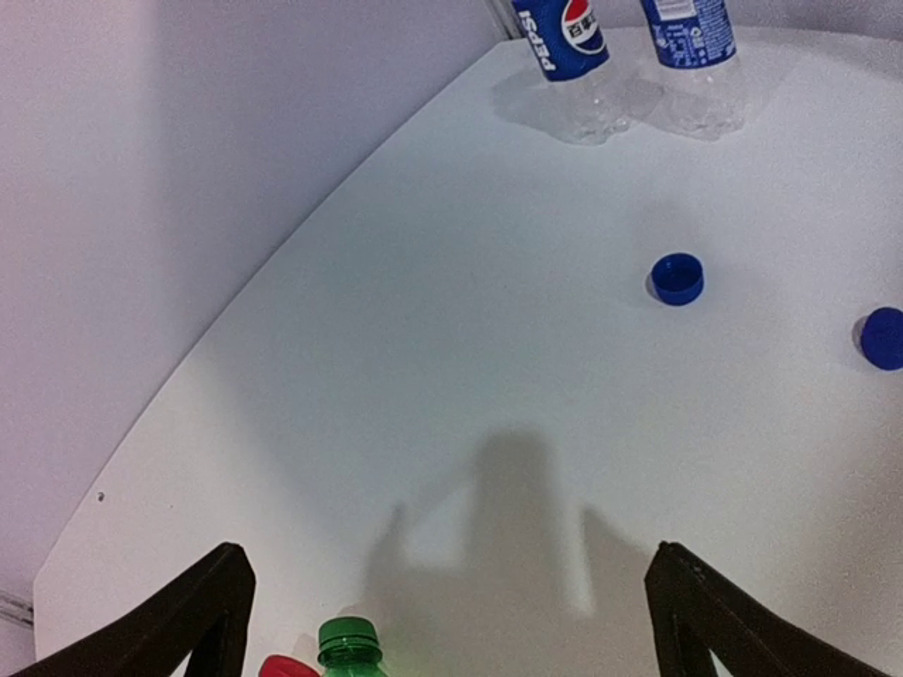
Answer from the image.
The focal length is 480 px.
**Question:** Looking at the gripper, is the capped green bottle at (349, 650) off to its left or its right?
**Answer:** left

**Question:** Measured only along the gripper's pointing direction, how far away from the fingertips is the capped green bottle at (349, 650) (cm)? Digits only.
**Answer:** 4.9

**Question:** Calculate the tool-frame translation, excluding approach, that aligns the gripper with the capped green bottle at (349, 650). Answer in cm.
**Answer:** 4.8 left / 13.5 down

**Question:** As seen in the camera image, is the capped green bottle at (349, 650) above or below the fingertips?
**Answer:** below

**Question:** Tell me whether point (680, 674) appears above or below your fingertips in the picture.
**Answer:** below

